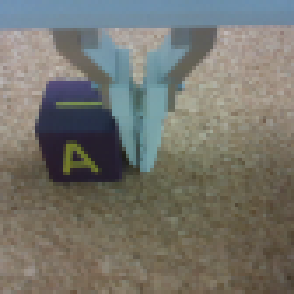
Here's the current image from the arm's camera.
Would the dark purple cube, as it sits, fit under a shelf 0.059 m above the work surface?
yes
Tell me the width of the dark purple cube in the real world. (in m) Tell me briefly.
0.033 m
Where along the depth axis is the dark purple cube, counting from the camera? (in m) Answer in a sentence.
I'd estimate 0.158 m.
